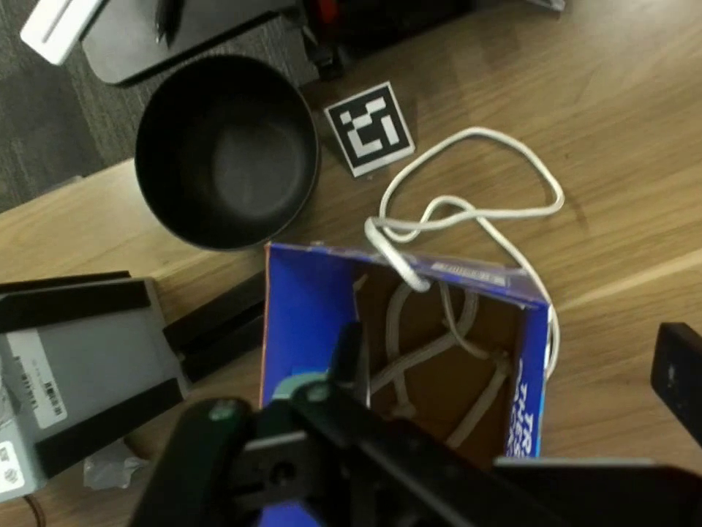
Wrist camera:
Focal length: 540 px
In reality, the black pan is 0.16 metres wide.
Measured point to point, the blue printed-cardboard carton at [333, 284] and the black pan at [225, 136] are 0.27 metres apart.
